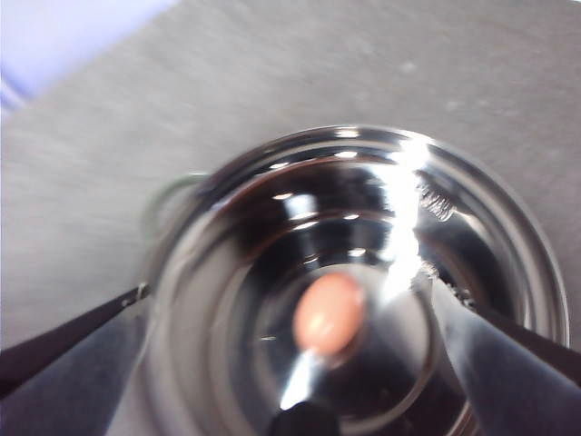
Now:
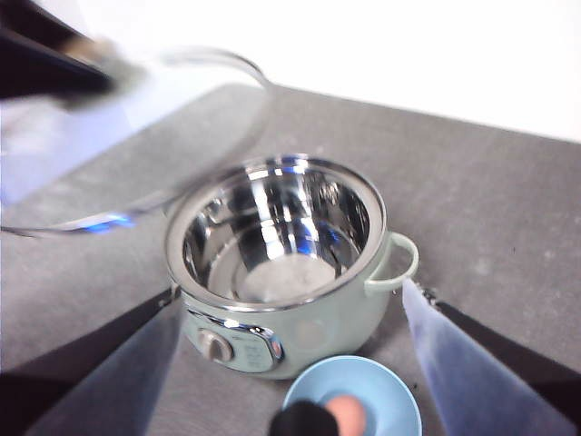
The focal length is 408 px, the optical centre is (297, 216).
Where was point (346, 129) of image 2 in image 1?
[453, 31]
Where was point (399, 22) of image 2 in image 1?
out of view
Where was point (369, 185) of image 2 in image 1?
[537, 233]
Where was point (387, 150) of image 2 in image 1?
[520, 76]
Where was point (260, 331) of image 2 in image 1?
out of view
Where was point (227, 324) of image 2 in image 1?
out of view
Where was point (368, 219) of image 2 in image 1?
[525, 310]
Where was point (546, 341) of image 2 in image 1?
out of view
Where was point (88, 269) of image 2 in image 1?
[75, 248]
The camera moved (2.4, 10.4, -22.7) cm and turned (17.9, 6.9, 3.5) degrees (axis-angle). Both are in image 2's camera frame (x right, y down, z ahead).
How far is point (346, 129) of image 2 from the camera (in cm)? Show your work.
Same point in image 1: (453, 31)
Lens distortion: small
Without the rotation = (453, 31) rotated by (-17.9, -6.9, -3.5) degrees = (382, 167)
Parallax in y = 167 - 129 = 38 px
Pixels from centre = 167 - 216 = -49 px
Depth = (focal length · move down - pixels from centre · move ahead) / parallax = (408 · 10.4 - (-49) · (-22.7)) / 38 = (4243.2 - 1112.3) / 38 = 3130.9 / 38 = 82.4 cm
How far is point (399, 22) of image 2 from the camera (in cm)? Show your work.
Same point in image 1: out of view, so can't triangulate
Depth ≈ 75.6 cm
